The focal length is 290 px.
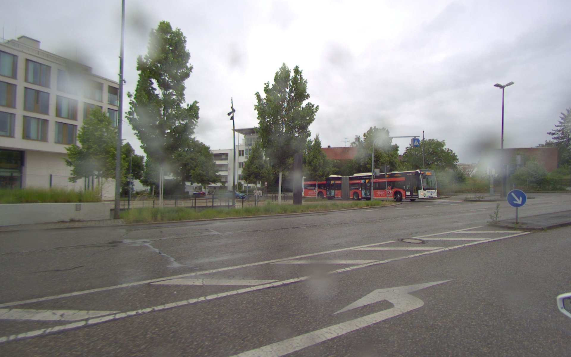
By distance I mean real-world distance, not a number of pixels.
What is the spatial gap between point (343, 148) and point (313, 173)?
44.1 m

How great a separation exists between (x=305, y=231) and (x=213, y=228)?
2858mm

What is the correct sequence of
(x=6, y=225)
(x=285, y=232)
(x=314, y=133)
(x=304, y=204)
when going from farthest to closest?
(x=314, y=133) > (x=304, y=204) > (x=6, y=225) > (x=285, y=232)

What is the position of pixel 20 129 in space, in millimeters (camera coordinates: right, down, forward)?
(-31320, -5761, 34280)

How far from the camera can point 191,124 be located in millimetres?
13079

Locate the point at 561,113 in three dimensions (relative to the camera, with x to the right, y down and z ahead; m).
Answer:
(67.67, -16.02, 72.41)

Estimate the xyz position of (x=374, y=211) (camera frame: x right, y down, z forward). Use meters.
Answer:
(4.30, 1.47, 14.50)

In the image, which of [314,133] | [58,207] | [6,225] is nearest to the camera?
[6,225]

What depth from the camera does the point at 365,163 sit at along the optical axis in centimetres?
4915

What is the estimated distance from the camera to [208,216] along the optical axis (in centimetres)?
1180

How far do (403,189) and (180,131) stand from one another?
23.0 m

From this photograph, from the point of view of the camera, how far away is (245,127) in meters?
75.0

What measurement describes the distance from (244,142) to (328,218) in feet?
231

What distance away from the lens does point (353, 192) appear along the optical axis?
34.9 meters

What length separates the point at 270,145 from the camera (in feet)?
54.1

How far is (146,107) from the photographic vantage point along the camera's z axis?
11353 mm

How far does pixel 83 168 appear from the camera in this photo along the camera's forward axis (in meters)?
20.4

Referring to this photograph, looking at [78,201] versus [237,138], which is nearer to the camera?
[78,201]

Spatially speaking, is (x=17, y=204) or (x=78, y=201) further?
(x=78, y=201)

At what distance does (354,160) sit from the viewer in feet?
170

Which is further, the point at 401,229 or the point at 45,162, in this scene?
the point at 45,162

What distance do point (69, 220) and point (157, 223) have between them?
2964mm

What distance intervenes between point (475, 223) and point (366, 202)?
9.26 meters
